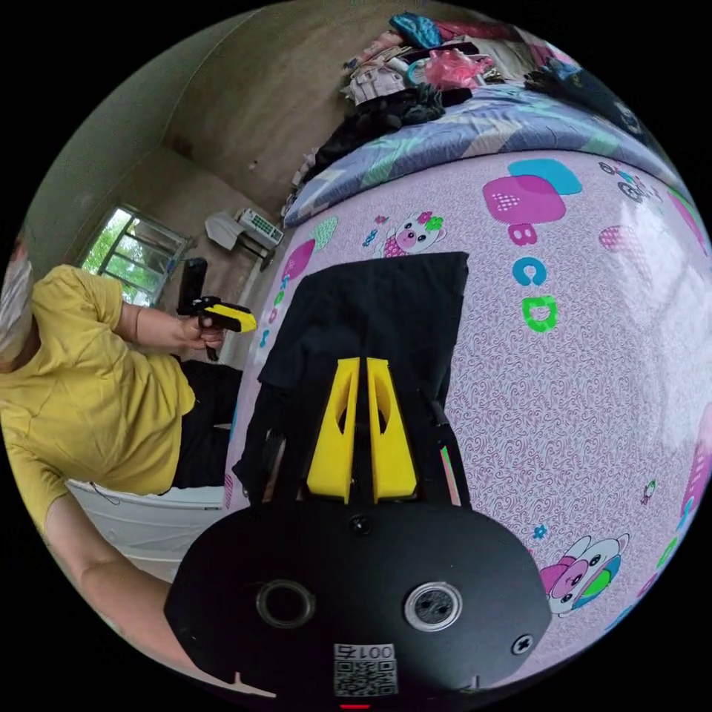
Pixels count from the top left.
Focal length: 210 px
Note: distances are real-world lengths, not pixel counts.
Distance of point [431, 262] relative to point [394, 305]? It's about 79 mm.
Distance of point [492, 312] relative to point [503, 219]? It's about 175 mm.
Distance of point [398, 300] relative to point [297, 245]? It's about 532 mm.
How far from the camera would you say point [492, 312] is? Approximately 223 mm.
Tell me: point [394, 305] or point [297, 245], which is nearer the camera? It looks like point [394, 305] is nearer.
